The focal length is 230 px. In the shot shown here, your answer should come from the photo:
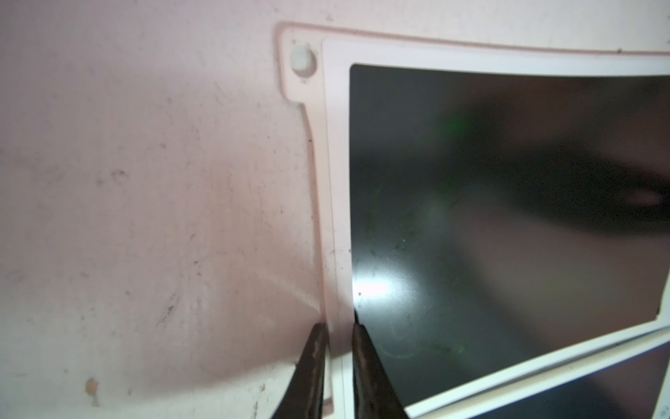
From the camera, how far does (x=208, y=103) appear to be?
7.1cm

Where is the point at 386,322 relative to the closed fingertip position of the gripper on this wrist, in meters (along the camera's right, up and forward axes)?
(0.022, 0.003, 0.008)

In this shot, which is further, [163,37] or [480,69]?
[480,69]

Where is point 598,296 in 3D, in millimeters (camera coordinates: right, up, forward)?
(146, -47, 129)

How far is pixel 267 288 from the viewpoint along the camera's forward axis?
0.088m

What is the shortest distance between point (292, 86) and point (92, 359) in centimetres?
10.7

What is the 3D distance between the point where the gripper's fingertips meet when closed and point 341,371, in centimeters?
1.8

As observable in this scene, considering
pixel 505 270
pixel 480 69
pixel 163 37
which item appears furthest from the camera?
pixel 505 270

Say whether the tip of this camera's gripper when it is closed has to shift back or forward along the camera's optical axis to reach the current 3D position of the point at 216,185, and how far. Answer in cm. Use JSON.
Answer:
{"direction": "back", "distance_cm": 1.9}

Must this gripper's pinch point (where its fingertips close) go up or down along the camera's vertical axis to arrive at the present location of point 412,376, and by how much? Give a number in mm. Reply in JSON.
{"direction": "down", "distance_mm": 27}

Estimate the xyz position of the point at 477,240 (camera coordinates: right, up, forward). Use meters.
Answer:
(0.064, -0.014, 0.105)

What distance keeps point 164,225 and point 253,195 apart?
0.095ft

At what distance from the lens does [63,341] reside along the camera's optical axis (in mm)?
74

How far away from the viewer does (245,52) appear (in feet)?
0.231

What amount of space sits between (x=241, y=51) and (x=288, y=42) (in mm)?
14

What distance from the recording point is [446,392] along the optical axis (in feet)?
0.401

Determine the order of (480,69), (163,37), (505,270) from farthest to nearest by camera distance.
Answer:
1. (505,270)
2. (480,69)
3. (163,37)

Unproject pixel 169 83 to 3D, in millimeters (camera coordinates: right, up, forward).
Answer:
(-48, 33, 68)

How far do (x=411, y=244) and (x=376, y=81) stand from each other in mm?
61

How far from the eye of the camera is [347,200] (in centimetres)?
8.8

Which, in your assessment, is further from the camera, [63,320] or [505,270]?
[505,270]

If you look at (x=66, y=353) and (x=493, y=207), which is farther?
(x=493, y=207)

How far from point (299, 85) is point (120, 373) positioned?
0.363 feet

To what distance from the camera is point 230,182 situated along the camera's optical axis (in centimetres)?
7.7

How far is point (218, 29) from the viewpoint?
68 mm

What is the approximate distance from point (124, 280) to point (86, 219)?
21mm

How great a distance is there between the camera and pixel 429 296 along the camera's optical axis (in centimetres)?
10.6
